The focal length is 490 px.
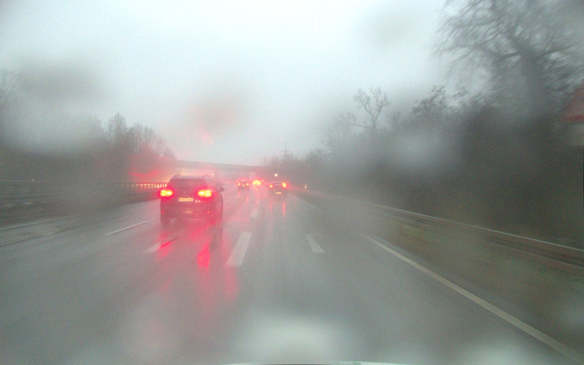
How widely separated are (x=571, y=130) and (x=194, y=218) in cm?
1119

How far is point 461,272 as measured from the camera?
8.54 metres

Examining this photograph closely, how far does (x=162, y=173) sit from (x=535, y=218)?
1112 centimetres

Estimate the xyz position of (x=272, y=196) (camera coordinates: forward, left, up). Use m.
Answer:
(41.67, 2.04, -1.38)

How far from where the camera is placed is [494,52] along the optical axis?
6808mm

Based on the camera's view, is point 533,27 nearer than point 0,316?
No

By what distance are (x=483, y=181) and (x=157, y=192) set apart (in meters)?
10.6

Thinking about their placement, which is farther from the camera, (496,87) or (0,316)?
(496,87)

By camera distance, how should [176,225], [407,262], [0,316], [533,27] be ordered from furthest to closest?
1. [176,225]
2. [407,262]
3. [533,27]
4. [0,316]

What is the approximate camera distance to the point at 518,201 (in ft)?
22.0

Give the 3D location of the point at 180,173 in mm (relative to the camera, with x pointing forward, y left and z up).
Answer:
(15099, 3574, 164)

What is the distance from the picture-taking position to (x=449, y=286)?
7.45 m

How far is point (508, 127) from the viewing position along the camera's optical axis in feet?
22.3

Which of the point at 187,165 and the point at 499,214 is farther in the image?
the point at 187,165

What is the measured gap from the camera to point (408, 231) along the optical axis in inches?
645

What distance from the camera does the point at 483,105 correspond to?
6895 mm

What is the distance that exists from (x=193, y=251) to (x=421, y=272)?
8.30 metres

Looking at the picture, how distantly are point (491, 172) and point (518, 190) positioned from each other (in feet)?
1.39

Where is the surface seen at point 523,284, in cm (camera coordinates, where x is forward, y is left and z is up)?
(721, -334, -147)

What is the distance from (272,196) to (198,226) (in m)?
26.6

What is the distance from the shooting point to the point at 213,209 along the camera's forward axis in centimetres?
1536

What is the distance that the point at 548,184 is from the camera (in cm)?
663

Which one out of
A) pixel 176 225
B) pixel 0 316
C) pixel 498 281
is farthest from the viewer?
pixel 176 225
